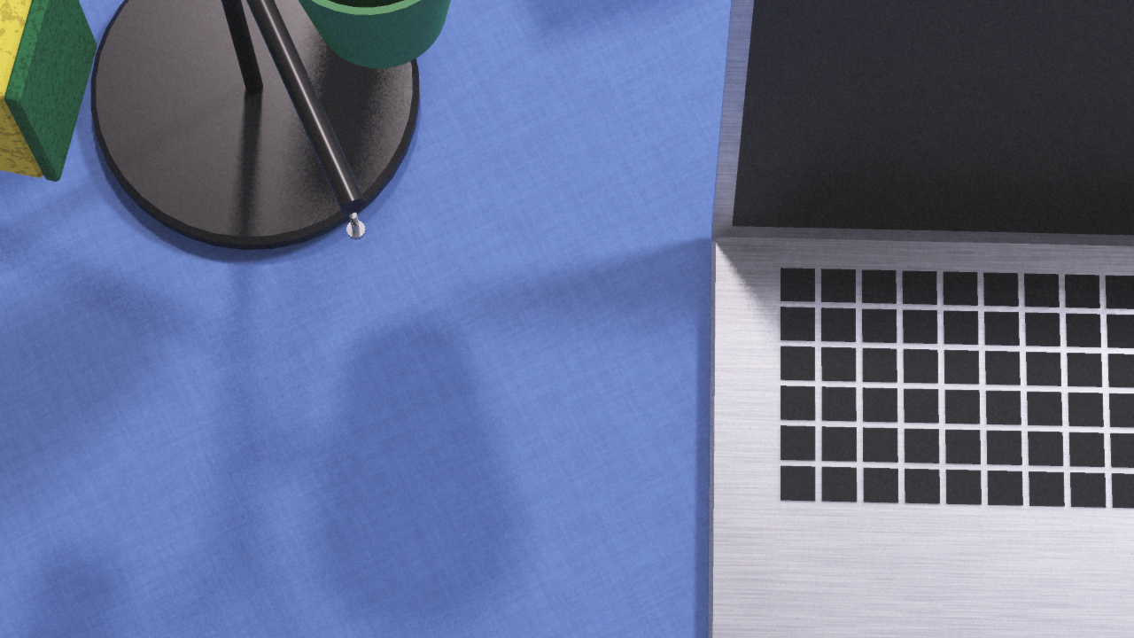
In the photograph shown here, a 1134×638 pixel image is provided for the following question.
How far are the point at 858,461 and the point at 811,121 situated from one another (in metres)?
0.16

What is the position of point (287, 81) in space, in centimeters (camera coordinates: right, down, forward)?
(-10.4, -8.8, 108.5)

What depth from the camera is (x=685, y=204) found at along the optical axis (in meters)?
1.39

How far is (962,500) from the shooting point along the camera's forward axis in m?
1.34

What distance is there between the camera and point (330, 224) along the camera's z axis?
137.4 cm

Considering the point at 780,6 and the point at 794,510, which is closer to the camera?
the point at 780,6

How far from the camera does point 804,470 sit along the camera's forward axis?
1.34 meters

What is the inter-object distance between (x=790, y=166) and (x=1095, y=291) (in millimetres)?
160

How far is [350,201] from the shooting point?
106.1cm

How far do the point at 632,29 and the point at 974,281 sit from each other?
20.6 cm

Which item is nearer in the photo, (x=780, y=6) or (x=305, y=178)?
(x=780, y=6)

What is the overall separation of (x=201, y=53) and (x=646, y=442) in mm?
282

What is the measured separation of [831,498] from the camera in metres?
1.34

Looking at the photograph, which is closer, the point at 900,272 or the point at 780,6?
the point at 780,6

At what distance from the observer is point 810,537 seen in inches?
52.48

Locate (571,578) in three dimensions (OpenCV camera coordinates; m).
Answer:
(0.002, 0.119, 1.339)

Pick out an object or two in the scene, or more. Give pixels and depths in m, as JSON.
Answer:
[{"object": "bolt", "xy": [355, 228], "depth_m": 1.105}]

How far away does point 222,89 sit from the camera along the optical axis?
4.559 ft
